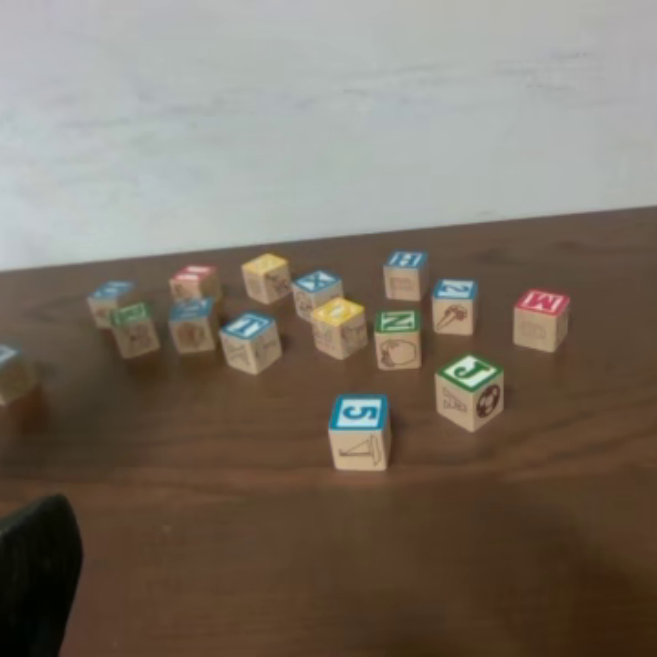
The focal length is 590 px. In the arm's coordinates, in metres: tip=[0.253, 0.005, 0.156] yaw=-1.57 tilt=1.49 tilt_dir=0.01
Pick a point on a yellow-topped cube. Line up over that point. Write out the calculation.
Yellow-topped cube: pixel (265, 272)
Going straight down, the gripper lands: below the picture
Gap right in the picture: about -0.102 m
Gap up in the picture: about 0.389 m
Picture right, in the arm's axes = (cos(yaw), sin(yaw)) = (cos(-1.57), sin(-1.57)) = (0.001, -1.000)
Picture up, in the arm's axes = (-sin(yaw), cos(yaw)) = (1.000, 0.001)
Move = gap right * picture right + gap up * picture up = -0.102 * (0.001, -1.000) + 0.389 * (1.000, 0.001) = (0.389, 0.102) m
New position = tip + move = (0.253, 0.005) + (0.389, 0.102) = (0.642, 0.107) m
Distance to move = sqrt(0.389^2 + 0.102^2) = 0.402 m
Lined up already (within 0.02 m)? 0.402 >= 0.02, so no
